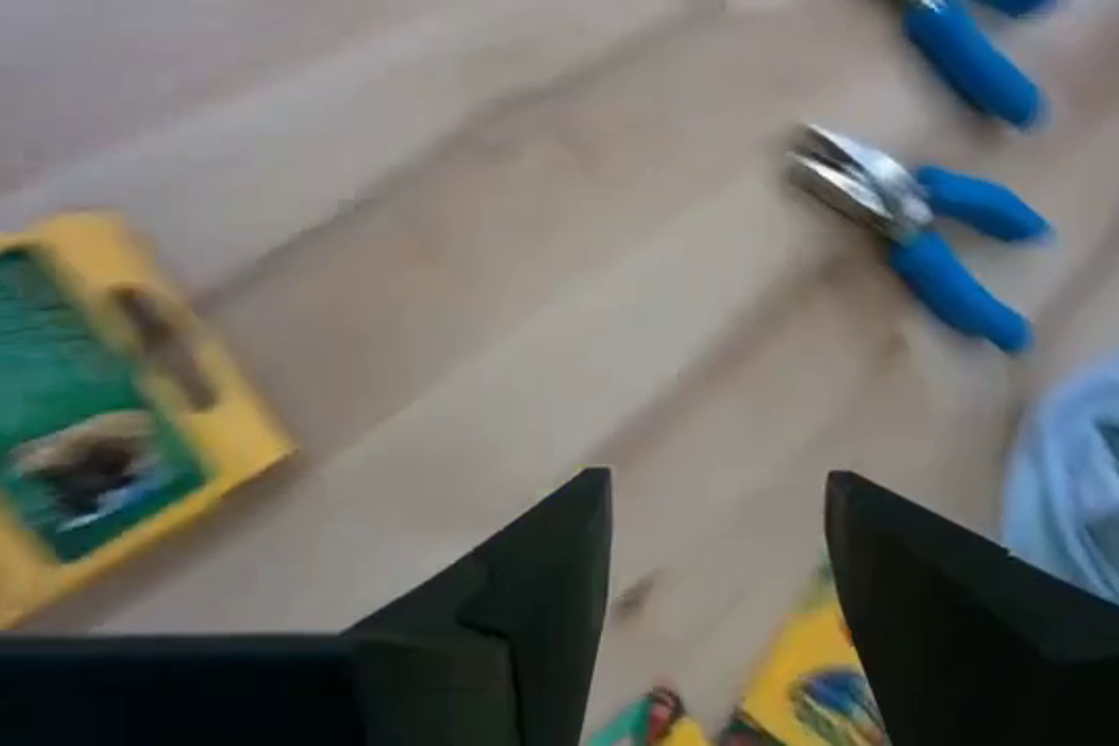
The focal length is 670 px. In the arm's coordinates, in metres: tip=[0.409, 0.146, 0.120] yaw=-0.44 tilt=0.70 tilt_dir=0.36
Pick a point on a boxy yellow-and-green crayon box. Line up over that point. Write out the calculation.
Boxy yellow-and-green crayon box: at (104, 415)
Going straight down, the gripper lands at: (519, 483)
Error right in the image ~ -0.097 m
Error up in the image ~ 0.016 m
Image right, in the arm's axes = (cos(yaw), sin(yaw)) = (cos(-0.44), sin(-0.44)) = (0.905, -0.426)
Image up, in the arm's axes = (-sin(yaw), cos(yaw)) = (0.426, 0.905)
Move = error right * image right + error up * image up = -0.097 * (0.905, -0.426) + 0.016 * (0.426, 0.905) = (-0.081, 0.056) m
Target = tip + move = (0.409, 0.146) + (-0.081, 0.056) = (0.328, 0.202) m
Length of the move = sqrt((-0.081)**2 + 0.056**2) = 0.098 m
Lined up already (within 0.02 m)? 0.098 >= 0.02, so no
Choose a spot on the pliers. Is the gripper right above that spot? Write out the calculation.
Pliers: at (912, 216)
Going straight down, the gripper lands at: (519, 483)
Error right in the image ~ 0.144 m
Error up in the image ~ 0.100 m
Image right, in the arm's axes = (cos(yaw), sin(yaw)) = (cos(-0.44), sin(-0.44)) = (0.905, -0.426)
Image up, in the arm's axes = (-sin(yaw), cos(yaw)) = (0.426, 0.905)
Move = error right * image right + error up * image up = 0.144 * (0.905, -0.426) + 0.100 * (0.426, 0.905) = (0.173, 0.029) m
Target = tip + move = (0.409, 0.146) + (0.173, 0.029) = (0.582, 0.175) m
Length of the move = sqrt(0.173**2 + 0.029**2) = 0.175 m
Lined up (within 0.02 m)? 0.175 >= 0.02, so no
